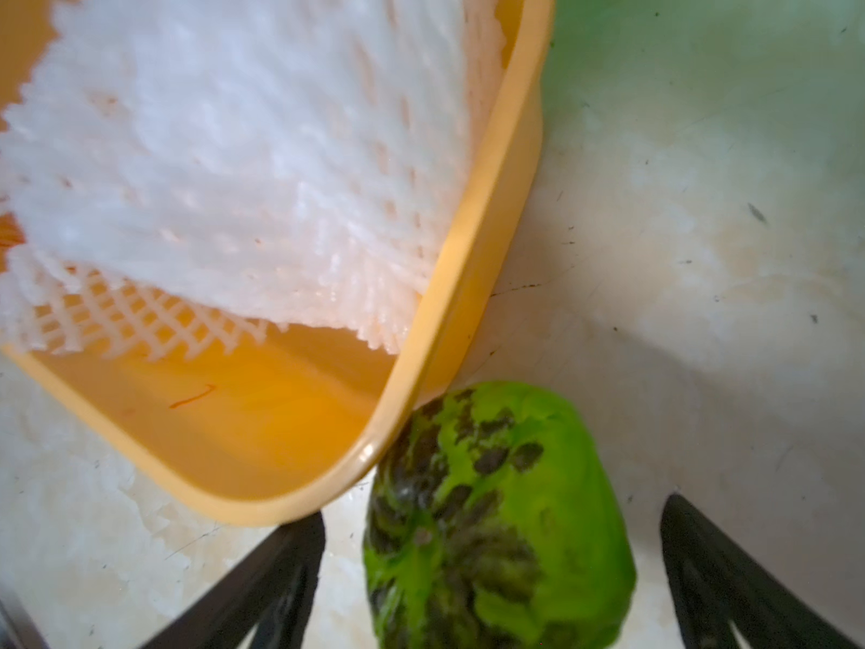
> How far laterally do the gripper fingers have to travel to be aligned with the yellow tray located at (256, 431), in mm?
71 mm to the left, roughly.
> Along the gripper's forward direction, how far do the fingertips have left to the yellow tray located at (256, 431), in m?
0.022 m ahead.
